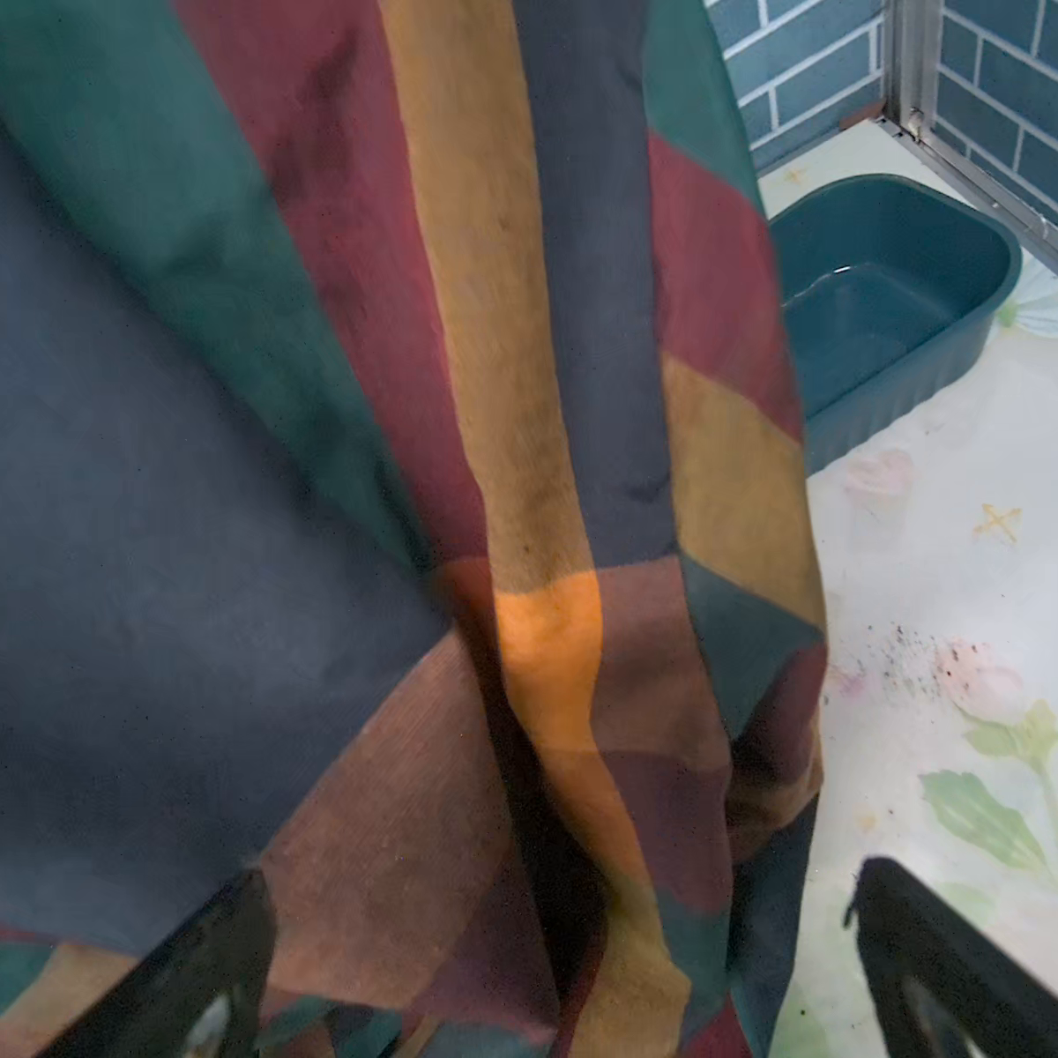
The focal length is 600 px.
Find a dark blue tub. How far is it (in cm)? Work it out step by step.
Pixel: (898, 266)
Opposite edges: (886, 175), (920, 401)
Span in pixels = √((920 − 886)² + (401 − 175)²) = 229 px
Real span ≈ 16.1 cm
Depth = focal length × real span ÷ span in pixels = 600 × 16.1 ÷ 229 = 42.2 cm
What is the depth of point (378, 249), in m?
0.097
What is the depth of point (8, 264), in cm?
7.6
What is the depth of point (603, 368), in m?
0.102
